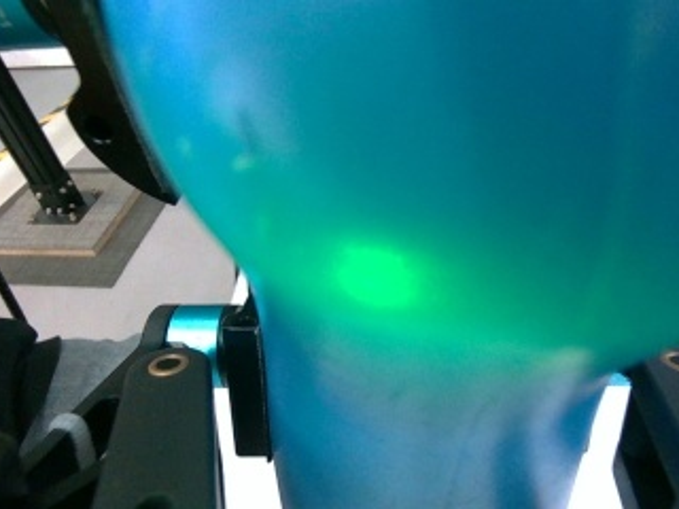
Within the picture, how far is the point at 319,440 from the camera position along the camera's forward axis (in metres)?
0.071

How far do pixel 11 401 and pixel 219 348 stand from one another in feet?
0.960

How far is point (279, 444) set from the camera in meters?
0.081

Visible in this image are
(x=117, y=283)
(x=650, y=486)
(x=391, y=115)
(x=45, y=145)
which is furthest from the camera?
(x=45, y=145)

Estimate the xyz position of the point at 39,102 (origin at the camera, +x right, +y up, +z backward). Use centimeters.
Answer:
(-139.2, 70.5, -214.7)

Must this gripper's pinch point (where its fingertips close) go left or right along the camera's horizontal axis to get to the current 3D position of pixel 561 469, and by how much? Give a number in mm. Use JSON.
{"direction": "right", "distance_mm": 25}

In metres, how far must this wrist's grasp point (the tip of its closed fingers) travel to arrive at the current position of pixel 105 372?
0.301

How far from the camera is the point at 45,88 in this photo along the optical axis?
7.486ft

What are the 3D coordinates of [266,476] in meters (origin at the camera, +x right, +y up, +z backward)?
(-0.034, -0.102, -0.213)

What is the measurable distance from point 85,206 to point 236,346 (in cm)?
162.8

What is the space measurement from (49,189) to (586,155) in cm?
162.5

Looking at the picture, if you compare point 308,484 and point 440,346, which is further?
point 308,484

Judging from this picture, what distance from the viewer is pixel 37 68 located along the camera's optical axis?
8.241 ft

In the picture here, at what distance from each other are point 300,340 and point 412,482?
1.14 inches

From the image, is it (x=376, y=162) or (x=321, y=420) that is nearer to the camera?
(x=376, y=162)

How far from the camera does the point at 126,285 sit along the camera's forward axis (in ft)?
4.030

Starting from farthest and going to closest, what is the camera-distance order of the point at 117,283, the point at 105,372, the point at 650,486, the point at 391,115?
the point at 117,283
the point at 105,372
the point at 650,486
the point at 391,115

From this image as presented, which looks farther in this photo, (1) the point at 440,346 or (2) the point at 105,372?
(2) the point at 105,372

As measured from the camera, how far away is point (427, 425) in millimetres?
62

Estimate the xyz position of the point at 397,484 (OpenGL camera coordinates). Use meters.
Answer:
(0.009, -0.035, -0.070)

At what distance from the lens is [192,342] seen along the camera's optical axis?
0.275 ft

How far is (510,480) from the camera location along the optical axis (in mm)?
70

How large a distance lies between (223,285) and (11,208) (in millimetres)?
857

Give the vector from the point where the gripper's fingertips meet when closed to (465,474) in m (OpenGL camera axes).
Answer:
(0.008, -0.026, 0.044)

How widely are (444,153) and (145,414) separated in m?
0.050

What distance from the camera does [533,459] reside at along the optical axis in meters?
0.068

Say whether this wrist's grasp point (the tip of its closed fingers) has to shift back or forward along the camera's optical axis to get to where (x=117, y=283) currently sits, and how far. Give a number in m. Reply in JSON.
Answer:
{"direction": "forward", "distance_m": 1.123}
